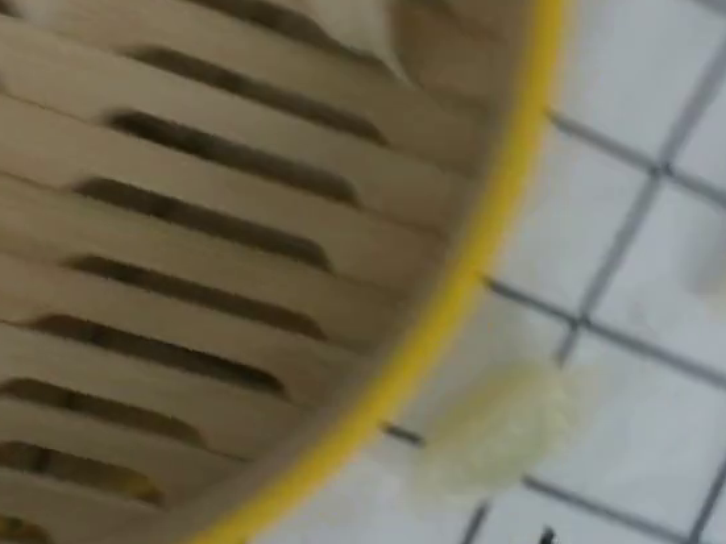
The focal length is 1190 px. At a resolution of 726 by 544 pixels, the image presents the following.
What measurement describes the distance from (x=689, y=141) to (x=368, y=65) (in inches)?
3.40

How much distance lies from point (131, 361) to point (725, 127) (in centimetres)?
14.6

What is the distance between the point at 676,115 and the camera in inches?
10.97

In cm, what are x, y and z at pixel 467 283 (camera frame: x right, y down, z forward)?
(1.9, 0.2, 21.2)

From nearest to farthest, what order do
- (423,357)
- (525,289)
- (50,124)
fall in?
(423,357) < (50,124) < (525,289)

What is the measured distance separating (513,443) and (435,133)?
7.9 cm

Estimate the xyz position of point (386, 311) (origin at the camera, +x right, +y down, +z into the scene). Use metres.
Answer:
(0.005, 0.008, 0.236)

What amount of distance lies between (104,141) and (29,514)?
76 mm

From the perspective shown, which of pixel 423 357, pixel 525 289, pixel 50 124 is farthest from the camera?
pixel 525 289

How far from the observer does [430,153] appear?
0.234 metres

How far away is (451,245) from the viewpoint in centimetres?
22.2

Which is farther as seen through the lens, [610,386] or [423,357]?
[610,386]

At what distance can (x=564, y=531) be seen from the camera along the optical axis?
278 mm

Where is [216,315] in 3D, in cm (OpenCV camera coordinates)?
(-3.0, 0.9, 24.4)

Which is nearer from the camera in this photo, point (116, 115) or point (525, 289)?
point (116, 115)

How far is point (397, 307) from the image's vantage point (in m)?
0.234

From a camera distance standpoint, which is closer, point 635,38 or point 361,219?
point 361,219

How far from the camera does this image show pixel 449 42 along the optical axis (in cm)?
23.5

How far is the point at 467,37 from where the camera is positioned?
23.4cm

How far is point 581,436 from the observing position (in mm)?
278

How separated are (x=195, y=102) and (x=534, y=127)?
66mm

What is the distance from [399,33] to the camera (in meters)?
0.237

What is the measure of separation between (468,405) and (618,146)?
6.9cm
